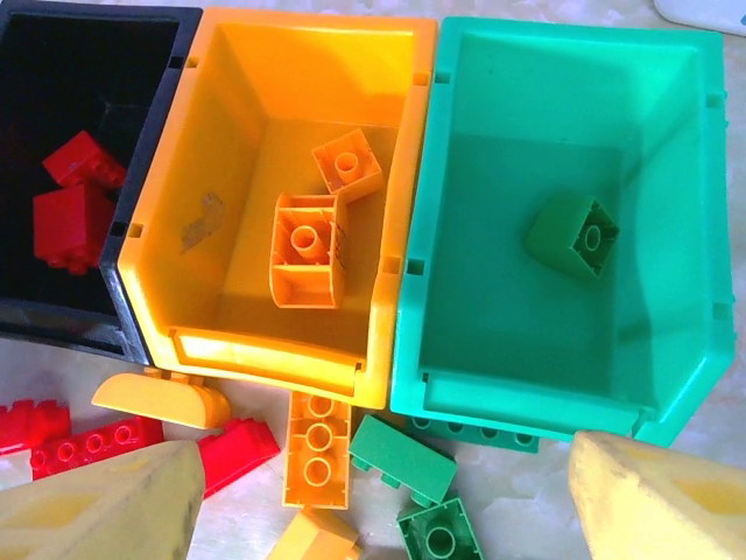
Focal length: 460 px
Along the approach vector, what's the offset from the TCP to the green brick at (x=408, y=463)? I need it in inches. About 3.3 in along the axis.
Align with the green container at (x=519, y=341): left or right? Easy: right.
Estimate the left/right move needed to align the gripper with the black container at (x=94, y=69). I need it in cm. For the black container at (x=94, y=69): 17.8 cm left.
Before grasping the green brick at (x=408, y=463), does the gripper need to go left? No.
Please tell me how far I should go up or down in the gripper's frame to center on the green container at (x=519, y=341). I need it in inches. Go 2.3 in down.
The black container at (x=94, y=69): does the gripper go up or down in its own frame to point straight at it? It's up in the gripper's frame.
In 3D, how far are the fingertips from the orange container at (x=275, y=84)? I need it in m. About 0.233 m.
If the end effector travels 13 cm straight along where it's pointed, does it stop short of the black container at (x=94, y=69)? Yes.
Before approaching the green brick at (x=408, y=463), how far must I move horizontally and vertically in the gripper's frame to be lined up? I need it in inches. It's 0.5 in right and 3.6 in down in the gripper's frame.
